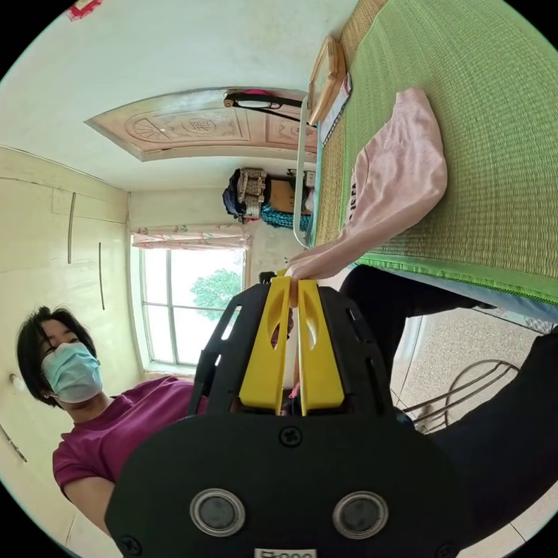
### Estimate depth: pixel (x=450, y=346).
I'd say 72 centimeters.

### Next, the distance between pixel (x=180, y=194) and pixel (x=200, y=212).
They're about 52 centimeters apart.

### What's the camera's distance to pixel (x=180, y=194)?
I'd estimate 306 centimeters.

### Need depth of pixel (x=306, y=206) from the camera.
Pixel (x=306, y=206) sits about 234 centimeters away.

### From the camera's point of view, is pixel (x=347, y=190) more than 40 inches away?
No

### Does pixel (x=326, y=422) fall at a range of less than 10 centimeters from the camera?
Yes

